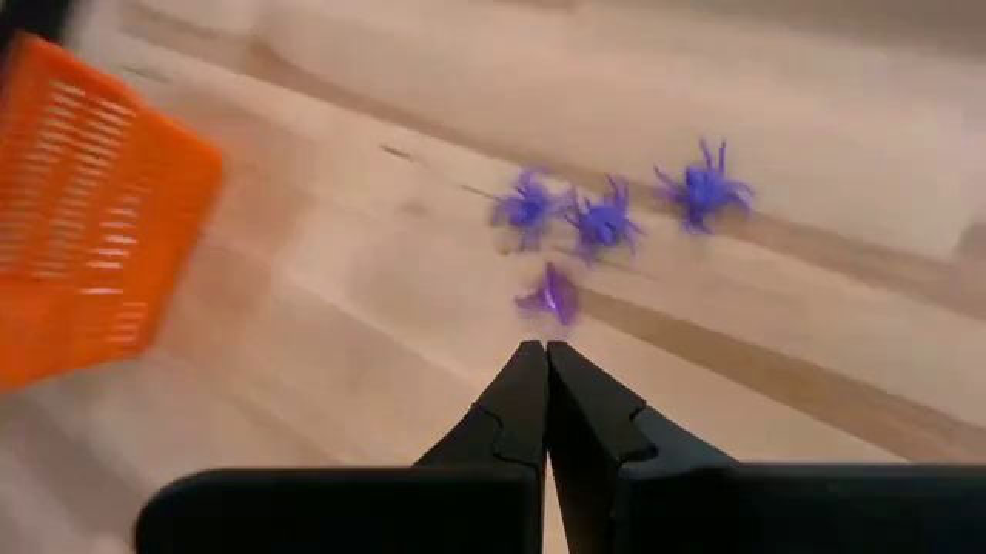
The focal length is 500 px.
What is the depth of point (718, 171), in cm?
17.0
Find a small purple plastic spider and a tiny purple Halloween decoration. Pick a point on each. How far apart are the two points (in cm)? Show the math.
Small purple plastic spider: at (604, 225), depth: about 18.3 cm
Tiny purple Halloween decoration: at (556, 297), depth: about 18.9 cm
Offset in the image plane: about 3.2 cm
Depth offset = 18.9 - 18.3 = 0.6 cm
Distance = sqrt(offset in the image plane^2 + depth offset^2) = sqrt(3.2^2 + 0.6^2) = 3.3 cm
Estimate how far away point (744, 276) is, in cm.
16.4
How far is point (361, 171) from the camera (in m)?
0.234
